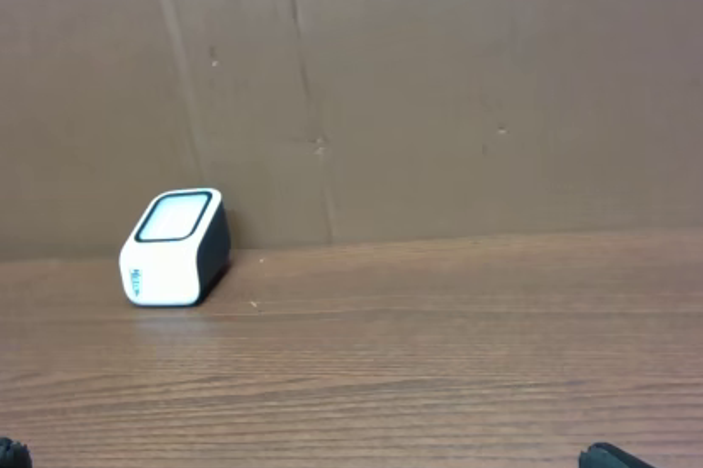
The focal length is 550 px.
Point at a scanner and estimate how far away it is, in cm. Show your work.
Location: (175, 246)
Edges: (123, 248), (231, 248)
Size in pixels = 231 − 123 = 108 px
Real size ≈ 11.6 cm
Depth = focal length × real size ÷ size in pixels = 550 × 11.6 ÷ 108 = 59.1 cm
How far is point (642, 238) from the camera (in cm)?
54.5
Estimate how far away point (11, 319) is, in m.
0.613
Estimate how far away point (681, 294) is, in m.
0.448
